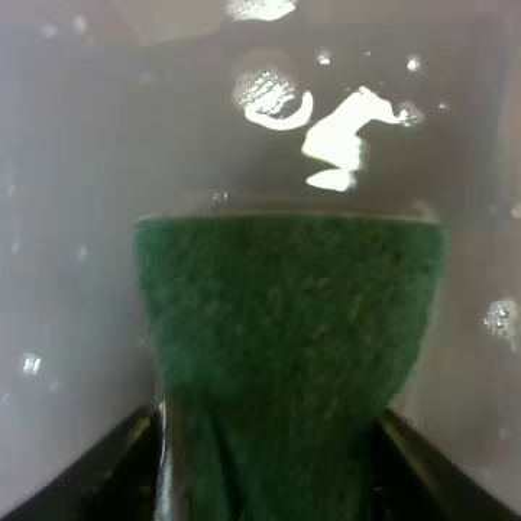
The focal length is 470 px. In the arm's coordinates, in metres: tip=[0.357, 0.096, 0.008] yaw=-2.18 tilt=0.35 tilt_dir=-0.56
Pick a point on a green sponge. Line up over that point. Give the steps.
Green sponge: at (290, 294)
Spot straight below the gripper: (261, 431)
Error right in the picture ≈ 0.005 m
Error up in the picture ≈ 0.031 m
Picture right, in the arm's axes = (cos(yaw), sin(yaw)) = (cos(-2.18), sin(-2.18)) = (-0.572, -0.820)
Picture up, in the arm's axes = (-sin(yaw), cos(yaw)) = (0.820, -0.572)
Move = error right · picture right + error up · picture up = 0.005 · (-0.572, -0.820) + 0.031 · (0.820, -0.572) = (0.023, -0.022) m
Target = tip + move = (0.357, 0.096) + (0.023, -0.022) = (0.380, 0.074) m
Distance to move = √(0.023² + (-0.022)²) = 0.032 m
Already lined up (within 0.02 m)? 0.032 ≥ 0.02, so no
